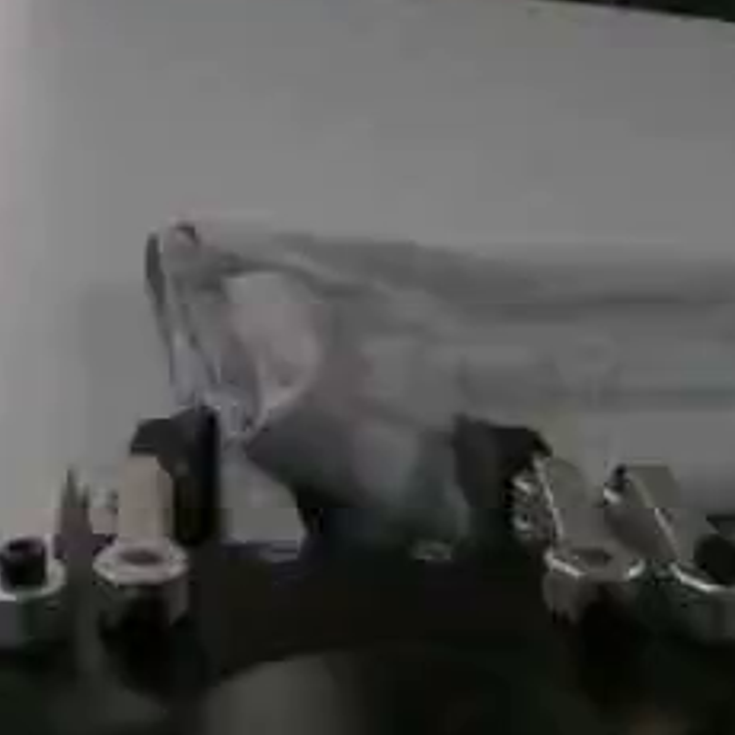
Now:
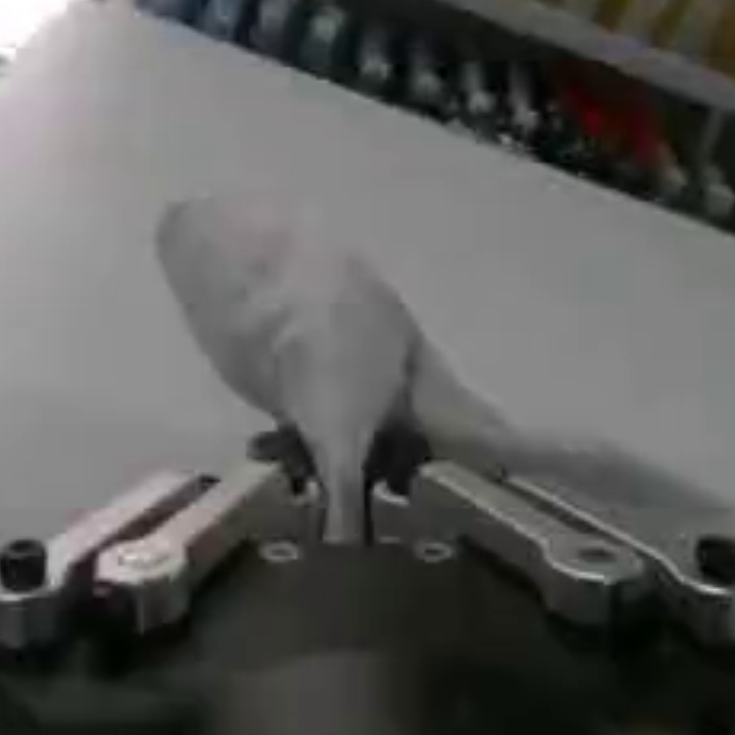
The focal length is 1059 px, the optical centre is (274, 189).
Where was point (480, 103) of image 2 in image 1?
hidden
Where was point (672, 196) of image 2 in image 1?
hidden
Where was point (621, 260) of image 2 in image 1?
[400, 29]
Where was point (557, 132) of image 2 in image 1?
hidden
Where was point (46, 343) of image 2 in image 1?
out of view
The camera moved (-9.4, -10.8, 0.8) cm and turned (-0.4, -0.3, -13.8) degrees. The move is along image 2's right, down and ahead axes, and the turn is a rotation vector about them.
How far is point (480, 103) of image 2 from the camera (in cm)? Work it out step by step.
Same point in image 1: hidden, so can't triangulate
Depth by eye ≈ 140.1 cm
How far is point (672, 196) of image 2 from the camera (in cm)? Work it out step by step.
Same point in image 1: hidden, so can't triangulate
Depth by eye ≈ 141.2 cm
